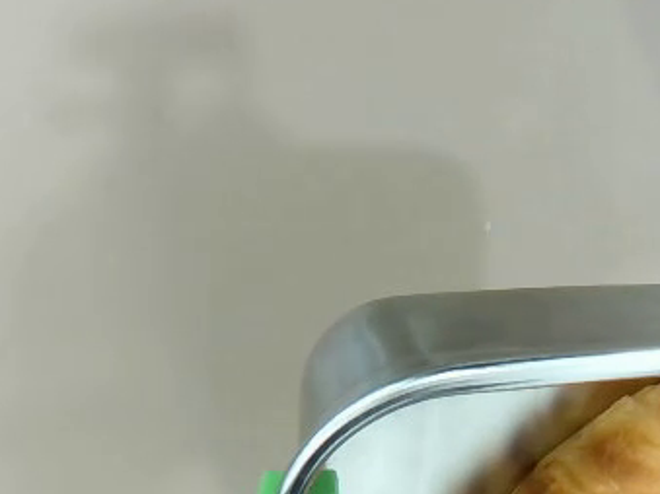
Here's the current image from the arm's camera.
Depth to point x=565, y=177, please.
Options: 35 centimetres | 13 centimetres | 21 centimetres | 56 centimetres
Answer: 35 centimetres
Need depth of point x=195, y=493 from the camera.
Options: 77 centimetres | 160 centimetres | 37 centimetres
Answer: 37 centimetres
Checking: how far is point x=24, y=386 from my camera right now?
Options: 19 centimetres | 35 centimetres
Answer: 35 centimetres
